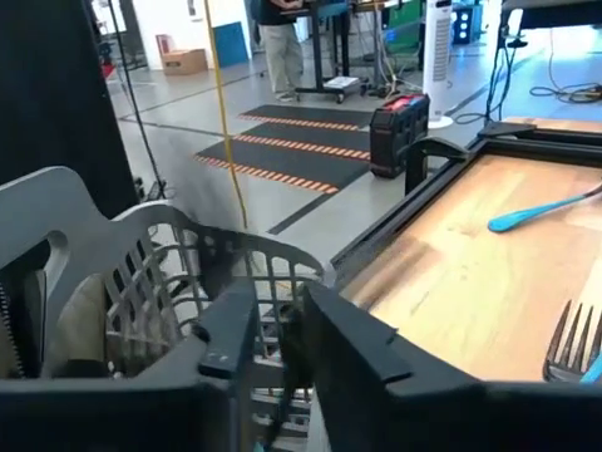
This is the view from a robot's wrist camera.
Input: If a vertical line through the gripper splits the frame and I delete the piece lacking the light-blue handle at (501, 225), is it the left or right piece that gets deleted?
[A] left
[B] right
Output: A
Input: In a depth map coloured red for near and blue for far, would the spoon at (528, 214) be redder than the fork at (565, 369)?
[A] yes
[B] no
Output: B
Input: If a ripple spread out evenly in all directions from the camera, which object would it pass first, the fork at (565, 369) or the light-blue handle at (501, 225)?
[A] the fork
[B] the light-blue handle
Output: A
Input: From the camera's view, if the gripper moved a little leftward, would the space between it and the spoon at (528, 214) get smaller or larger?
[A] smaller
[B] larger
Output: B
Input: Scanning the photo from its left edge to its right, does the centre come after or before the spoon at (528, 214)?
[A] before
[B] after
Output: A
